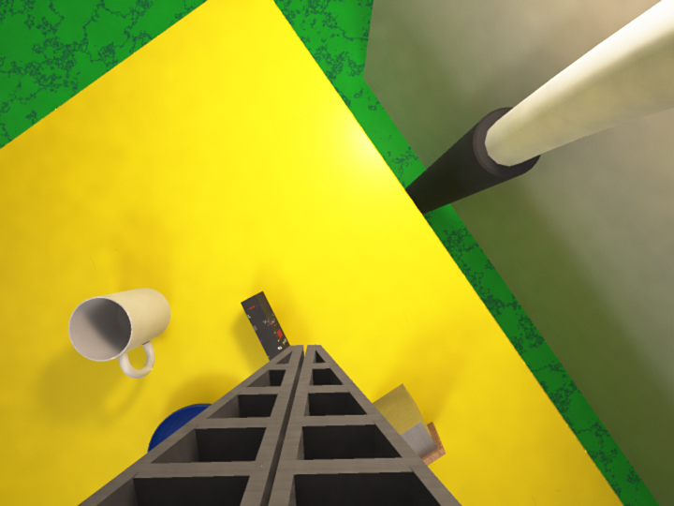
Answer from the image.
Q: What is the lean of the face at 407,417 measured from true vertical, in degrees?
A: 0°.
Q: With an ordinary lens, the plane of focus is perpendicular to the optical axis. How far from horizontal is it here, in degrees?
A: 1°.
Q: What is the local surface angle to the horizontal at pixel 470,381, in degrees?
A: 0°.
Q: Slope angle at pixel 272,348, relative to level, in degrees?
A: 0°.
